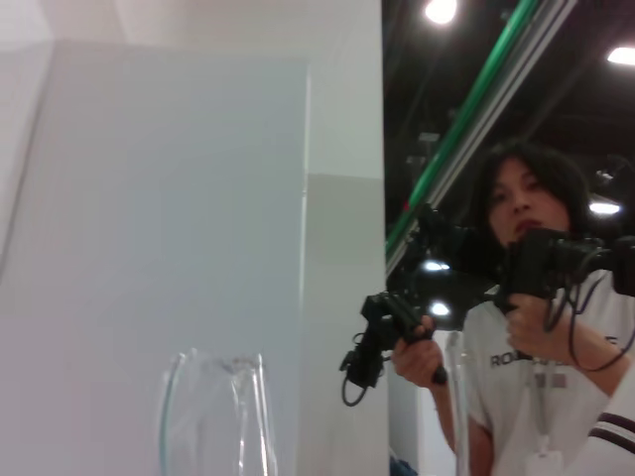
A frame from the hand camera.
Pixel 606,25 and pixel 23,115: which one is nearer to the camera? Answer in JSON.
Answer:
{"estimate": "pixel 23,115"}
Compare the depth of pixel 498,100 and pixel 182,386; which is closer to the camera? Answer in JSON.
Answer:
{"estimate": "pixel 182,386"}
What depth would a depth sensor at the camera report for pixel 325,211 in cm? No need to be exact. Answer in JSON.
Answer:
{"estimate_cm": 213}
In this picture, how far from the camera is pixel 165,376 in cm? No need to be exact. Answer in JSON.
Answer:
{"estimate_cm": 74}
Give the depth of pixel 541,216 relative to the camera. (in cm) No need to be exact. Answer in JSON.
Answer:
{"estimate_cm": 111}
So how far is pixel 182,386 from pixel 23,115 in cm? No need to be exact. Answer in JSON.
Answer:
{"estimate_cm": 42}
Length of the straight line joining pixel 541,216 and pixel 498,100 in cm? No need to be exact. Answer in JSON.
Answer:
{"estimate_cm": 273}
